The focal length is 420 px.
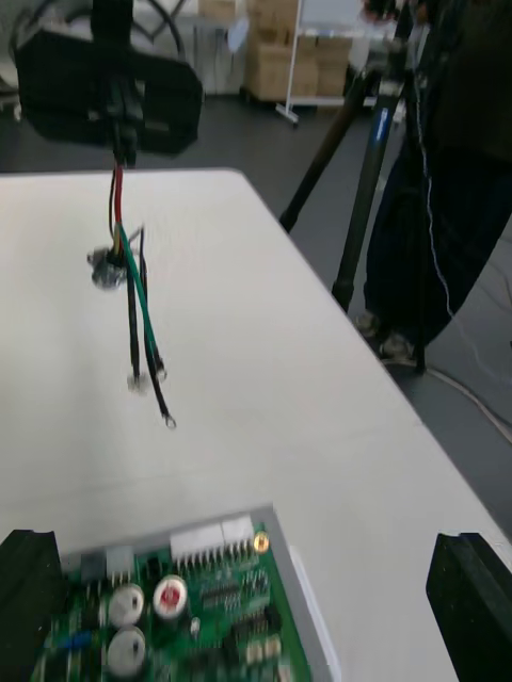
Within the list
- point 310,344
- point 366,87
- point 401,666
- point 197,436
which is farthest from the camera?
point 366,87

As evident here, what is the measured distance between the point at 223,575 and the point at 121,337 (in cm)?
42.2

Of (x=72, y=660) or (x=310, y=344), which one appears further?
(x=310, y=344)

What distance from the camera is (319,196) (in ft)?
9.664

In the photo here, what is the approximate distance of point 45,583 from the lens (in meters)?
0.089

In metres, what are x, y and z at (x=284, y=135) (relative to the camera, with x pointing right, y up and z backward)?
(0.318, 1.926, -3.888)

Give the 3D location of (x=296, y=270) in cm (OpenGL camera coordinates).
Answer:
(8.6, 13.6, -78.9)

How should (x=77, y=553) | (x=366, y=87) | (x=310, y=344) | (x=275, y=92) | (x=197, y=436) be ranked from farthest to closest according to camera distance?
(x=275, y=92) > (x=366, y=87) > (x=310, y=344) > (x=197, y=436) > (x=77, y=553)

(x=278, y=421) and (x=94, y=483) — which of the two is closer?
(x=94, y=483)

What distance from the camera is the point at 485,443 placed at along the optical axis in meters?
1.435

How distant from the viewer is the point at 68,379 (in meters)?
0.533

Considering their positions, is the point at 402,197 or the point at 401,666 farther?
the point at 402,197

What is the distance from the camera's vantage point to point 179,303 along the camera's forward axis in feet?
2.220

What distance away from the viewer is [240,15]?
4005 mm

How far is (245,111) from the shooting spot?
446.7cm

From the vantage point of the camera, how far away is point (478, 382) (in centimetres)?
165.8

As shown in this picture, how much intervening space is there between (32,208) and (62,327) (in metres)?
0.435

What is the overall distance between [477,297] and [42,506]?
2210 millimetres

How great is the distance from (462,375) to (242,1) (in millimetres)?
4213

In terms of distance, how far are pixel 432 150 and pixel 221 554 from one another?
896 millimetres

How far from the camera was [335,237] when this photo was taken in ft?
8.243

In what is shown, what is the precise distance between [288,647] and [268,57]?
481.5 cm

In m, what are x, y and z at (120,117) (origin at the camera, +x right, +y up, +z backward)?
(-0.085, 0.148, -0.273)
